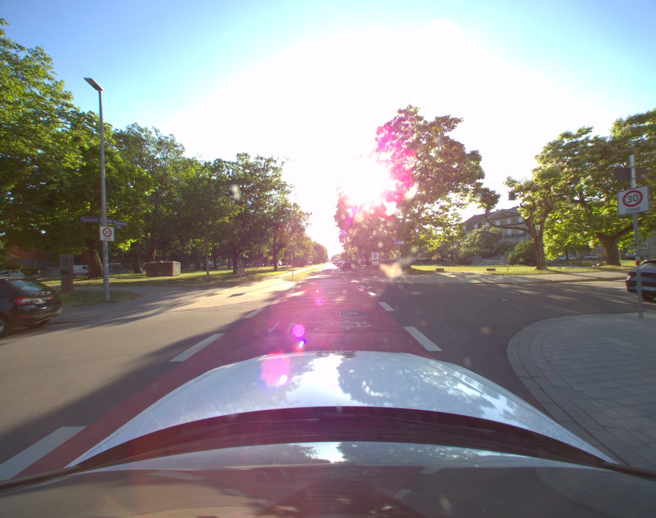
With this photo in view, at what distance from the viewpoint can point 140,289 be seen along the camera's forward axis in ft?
44.8

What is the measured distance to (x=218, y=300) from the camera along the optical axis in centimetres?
1062

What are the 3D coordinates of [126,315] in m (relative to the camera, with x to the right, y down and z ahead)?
(-6.88, 1.91, 8.17)

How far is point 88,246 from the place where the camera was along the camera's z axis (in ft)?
72.1

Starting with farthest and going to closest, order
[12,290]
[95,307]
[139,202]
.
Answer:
[139,202] → [95,307] → [12,290]

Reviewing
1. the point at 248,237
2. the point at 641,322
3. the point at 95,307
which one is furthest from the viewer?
the point at 248,237

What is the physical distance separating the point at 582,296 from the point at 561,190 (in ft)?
66.3

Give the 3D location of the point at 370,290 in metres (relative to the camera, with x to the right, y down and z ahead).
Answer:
(1.83, 1.58, 11.93)

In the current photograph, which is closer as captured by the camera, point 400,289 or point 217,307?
point 217,307

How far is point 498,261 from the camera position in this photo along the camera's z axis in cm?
6854

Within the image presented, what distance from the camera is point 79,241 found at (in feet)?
60.7

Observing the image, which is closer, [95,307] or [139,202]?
[95,307]

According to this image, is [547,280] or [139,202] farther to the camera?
[139,202]

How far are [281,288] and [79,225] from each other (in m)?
17.0

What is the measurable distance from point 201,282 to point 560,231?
34.4 m

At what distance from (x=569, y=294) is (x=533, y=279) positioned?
6984 millimetres

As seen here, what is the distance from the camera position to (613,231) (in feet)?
78.2

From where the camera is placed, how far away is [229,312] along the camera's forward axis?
7849mm

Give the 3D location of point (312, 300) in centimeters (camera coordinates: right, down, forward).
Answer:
(-80, 169, 987)

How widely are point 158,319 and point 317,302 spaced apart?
492 centimetres

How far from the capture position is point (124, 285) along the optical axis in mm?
15170

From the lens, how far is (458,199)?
27.5 m

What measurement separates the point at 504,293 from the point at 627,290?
11.2 feet
